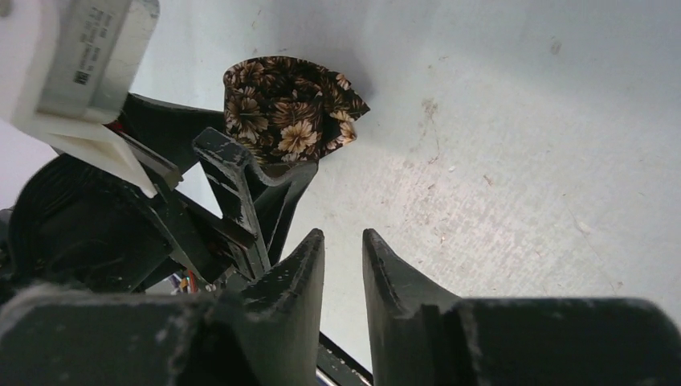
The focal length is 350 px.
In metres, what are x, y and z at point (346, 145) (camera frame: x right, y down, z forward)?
(0.002, -0.036, 0.260)

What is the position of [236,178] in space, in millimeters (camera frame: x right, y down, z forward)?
(-39, -6, 125)

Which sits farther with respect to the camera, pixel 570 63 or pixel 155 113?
pixel 155 113

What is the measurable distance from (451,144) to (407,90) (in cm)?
4.4

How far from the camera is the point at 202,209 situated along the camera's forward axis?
0.547 feet

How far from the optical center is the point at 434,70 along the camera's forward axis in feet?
0.67

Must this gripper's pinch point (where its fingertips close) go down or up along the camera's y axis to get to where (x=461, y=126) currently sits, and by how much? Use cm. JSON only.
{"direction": "up", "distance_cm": 5.8}

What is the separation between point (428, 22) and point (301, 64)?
0.09 meters

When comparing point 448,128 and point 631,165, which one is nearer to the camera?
point 631,165

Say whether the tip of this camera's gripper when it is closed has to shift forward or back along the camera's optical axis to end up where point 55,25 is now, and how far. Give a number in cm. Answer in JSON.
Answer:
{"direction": "back", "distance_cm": 6.0}

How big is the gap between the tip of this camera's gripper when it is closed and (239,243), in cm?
4.8

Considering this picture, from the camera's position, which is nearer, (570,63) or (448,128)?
(570,63)

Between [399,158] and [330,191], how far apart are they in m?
0.07

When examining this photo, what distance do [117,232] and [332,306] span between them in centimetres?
23.8

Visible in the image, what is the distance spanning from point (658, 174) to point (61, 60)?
9.43 inches

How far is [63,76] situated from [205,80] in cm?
24.2

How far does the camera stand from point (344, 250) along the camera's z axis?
0.30 metres

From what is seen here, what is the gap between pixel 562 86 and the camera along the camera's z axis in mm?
170

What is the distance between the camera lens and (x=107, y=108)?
0.13 m

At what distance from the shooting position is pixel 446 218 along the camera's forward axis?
235 mm

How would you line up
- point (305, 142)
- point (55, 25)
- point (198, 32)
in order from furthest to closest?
point (198, 32) > point (305, 142) > point (55, 25)

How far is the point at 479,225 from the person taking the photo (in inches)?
8.78

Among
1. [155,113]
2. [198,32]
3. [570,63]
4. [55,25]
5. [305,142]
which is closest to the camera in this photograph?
[55,25]

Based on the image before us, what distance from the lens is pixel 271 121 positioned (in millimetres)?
210

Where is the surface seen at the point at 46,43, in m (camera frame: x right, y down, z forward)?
(-0.079, -0.040, 0.091)

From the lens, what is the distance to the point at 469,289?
24.4 cm

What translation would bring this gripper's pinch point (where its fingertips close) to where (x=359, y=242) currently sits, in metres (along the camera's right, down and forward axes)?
(0.014, 0.023, 0.141)
